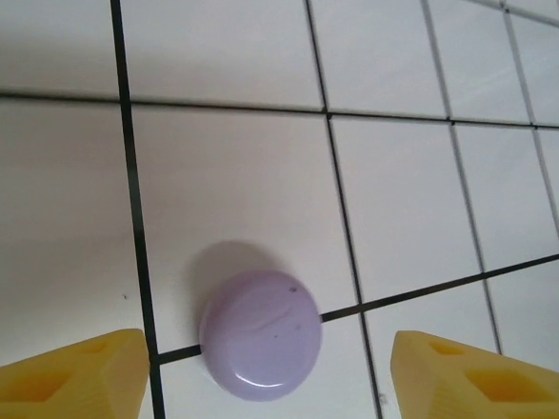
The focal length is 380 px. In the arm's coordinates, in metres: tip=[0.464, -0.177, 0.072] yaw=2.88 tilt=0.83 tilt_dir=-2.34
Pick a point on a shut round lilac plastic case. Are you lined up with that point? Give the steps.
Shut round lilac plastic case: pixel (261, 334)
Going straight down, the gripper lands at: (208, 334)
Gap right in the picture: about 0.019 m
Gap up in the picture: about 0.000 m
Picture right, in the arm's axes = (cos(yaw), sin(yaw)) = (cos(2.88), sin(2.88)) = (-0.966, 0.259)
Picture up, in the arm's axes = (-sin(yaw), cos(yaw)) = (-0.259, -0.966)
Move = gap right * picture right + gap up * picture up = 0.019 * (-0.966, 0.259) + 0.000 * (-0.259, -0.966) = (-0.018, 0.005) m
New position = tip + move = (0.464, -0.177) + (-0.018, 0.005) = (0.446, -0.172) m
Length of the move = sqrt((-0.018)^2 + 0.005^2) = 0.019 m
Lined up (within 0.02 m)? 0.019 < 0.02, so yes
